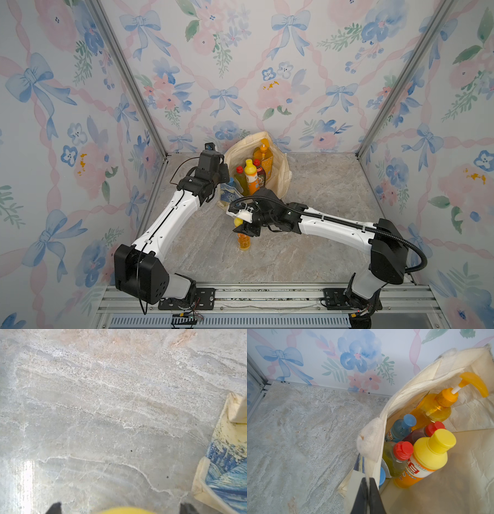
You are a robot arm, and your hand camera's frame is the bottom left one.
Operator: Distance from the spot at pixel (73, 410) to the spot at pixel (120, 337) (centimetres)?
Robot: Estimated: 14 centimetres.
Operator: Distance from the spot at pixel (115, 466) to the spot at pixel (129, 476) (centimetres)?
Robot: Estimated: 2 centimetres.
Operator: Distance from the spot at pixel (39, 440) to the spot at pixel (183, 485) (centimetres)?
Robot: Estimated: 19 centimetres.
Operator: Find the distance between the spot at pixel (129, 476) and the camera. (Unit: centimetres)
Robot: Its depth is about 27 centimetres.
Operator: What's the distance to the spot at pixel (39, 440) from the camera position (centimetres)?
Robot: Around 28 centimetres.
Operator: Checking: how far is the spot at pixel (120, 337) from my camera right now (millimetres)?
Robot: Approximately 330 millimetres.
